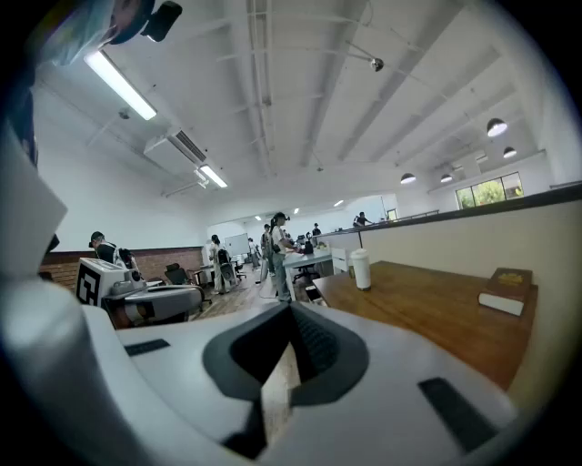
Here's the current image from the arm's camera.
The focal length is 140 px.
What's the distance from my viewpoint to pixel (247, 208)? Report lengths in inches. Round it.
The camera sees pixel (247, 208) at a depth of 181 in.
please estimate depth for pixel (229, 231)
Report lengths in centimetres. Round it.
The camera sees pixel (229, 231) at a depth of 555 cm.
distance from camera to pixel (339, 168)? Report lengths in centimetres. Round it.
The range from the camera to pixel (339, 168) is 456 cm.
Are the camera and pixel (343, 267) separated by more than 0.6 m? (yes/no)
yes
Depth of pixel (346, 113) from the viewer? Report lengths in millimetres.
Along the camera's viewing axis, pixel (346, 113) is 2438 mm out.
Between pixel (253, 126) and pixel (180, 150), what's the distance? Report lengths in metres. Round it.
Between pixel (253, 126) and pixel (180, 150), the distance is 1.46 m.
